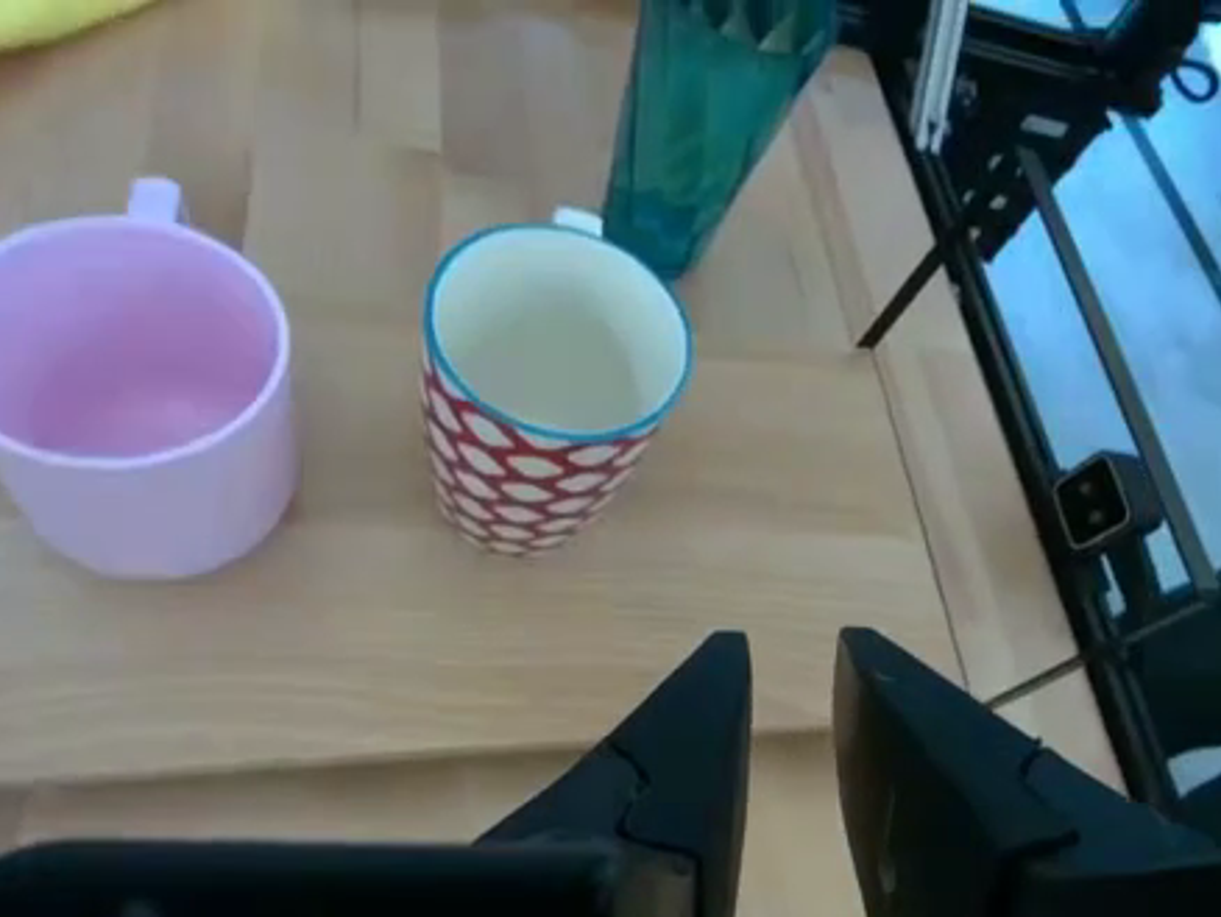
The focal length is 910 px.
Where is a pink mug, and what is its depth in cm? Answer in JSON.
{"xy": [104, 330], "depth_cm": 28.7}
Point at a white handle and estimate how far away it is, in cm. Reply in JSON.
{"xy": [154, 204], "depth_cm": 27.8}
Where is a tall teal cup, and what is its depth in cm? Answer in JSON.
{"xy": [731, 54], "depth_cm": 41.1}
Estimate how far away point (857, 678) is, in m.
0.091
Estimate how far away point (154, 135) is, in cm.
45.0
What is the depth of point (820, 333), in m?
0.546
